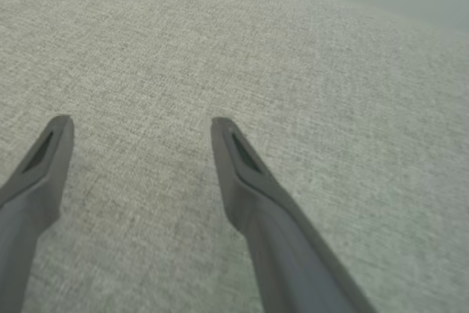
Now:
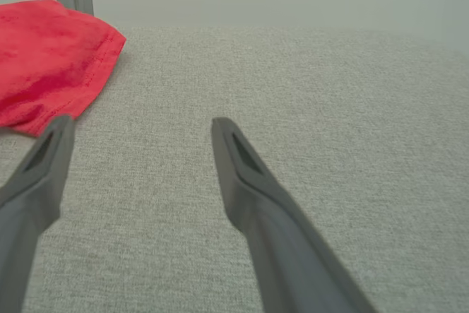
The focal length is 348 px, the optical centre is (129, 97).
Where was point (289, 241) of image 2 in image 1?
on the gripper
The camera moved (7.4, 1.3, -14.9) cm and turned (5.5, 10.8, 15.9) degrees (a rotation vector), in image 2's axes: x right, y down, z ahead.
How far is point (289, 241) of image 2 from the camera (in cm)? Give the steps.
Match in image 1: it moves with the camera, so can't triangulate
Estimated depth ≈ 6.7 cm
